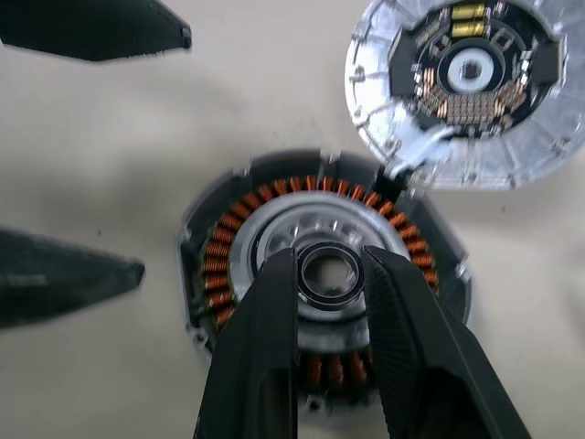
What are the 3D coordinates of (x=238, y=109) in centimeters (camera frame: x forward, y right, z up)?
(18.1, -2.5, 5.5)

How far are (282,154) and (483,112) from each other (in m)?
0.07

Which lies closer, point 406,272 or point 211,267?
point 406,272

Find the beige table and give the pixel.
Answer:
(137, 384)

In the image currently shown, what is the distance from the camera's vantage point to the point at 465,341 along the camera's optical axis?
64 millimetres

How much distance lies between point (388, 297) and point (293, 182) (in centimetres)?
7.1

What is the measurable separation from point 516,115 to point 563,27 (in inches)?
1.19

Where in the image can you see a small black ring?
(328, 274)

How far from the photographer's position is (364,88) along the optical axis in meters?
0.14

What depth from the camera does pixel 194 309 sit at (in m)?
0.11

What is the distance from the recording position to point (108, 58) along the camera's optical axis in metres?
0.11

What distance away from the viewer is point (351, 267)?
11.7 cm

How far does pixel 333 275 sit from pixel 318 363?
0.097 feet

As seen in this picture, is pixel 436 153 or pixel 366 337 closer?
pixel 366 337

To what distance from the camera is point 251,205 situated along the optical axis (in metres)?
0.13

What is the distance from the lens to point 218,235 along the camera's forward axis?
0.397ft

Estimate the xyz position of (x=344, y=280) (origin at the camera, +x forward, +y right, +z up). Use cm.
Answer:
(11.6, 1.8, -1.9)

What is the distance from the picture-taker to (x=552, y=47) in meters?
0.12

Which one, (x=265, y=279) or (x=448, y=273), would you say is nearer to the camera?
(x=265, y=279)
